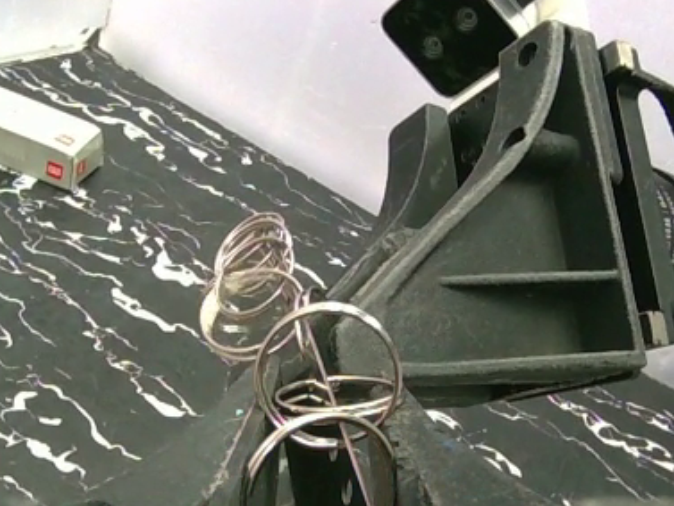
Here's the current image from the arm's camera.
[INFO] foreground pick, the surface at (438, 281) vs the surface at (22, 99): The surface at (438, 281)
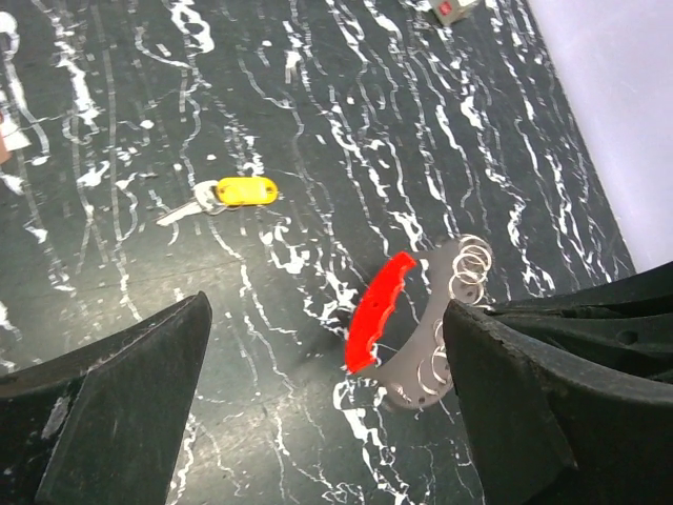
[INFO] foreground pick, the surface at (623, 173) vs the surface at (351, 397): The surface at (351, 397)
